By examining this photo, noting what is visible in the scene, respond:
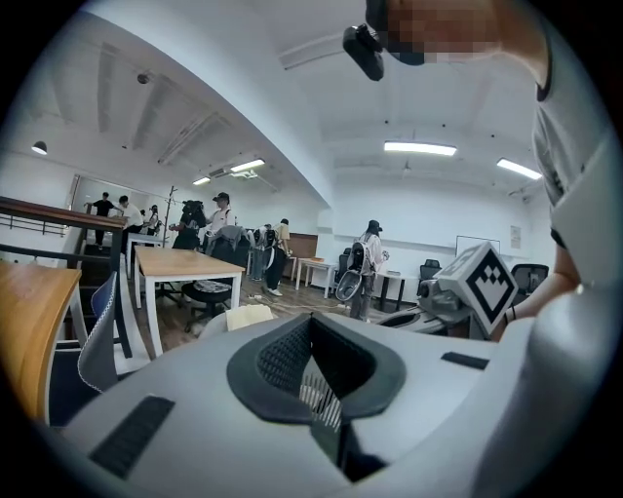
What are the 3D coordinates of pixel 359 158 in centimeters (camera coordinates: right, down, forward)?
(102.8, -194.4, 275.6)

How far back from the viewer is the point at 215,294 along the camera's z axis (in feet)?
3.90

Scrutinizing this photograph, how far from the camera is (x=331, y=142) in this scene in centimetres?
227.8

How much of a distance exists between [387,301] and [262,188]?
440.3 centimetres

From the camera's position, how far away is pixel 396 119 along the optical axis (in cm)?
163.9

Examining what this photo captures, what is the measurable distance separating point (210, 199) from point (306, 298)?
15.787 feet

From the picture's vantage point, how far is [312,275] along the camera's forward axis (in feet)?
11.15

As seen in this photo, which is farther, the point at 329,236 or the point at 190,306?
the point at 329,236

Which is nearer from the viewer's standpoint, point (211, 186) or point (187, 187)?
point (187, 187)

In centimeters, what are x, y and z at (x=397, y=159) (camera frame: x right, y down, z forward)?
(173.9, -180.7, 243.2)

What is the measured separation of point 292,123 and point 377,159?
2.00 m

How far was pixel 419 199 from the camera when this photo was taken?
104.75 inches

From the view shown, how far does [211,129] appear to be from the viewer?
82.11 inches

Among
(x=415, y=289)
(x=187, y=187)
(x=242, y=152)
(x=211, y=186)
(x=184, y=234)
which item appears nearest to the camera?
(x=184, y=234)

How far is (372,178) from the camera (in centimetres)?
301.9

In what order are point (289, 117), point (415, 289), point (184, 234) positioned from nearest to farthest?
point (289, 117) → point (184, 234) → point (415, 289)

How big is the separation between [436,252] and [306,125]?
11.203 ft

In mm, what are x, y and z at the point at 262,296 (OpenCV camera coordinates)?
(-834, 824, 2384)

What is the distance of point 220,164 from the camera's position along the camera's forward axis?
3.44 m

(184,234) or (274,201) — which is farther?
(274,201)

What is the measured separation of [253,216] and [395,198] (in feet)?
12.49

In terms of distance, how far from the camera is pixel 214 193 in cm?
459.0

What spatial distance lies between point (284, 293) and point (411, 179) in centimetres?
364.5
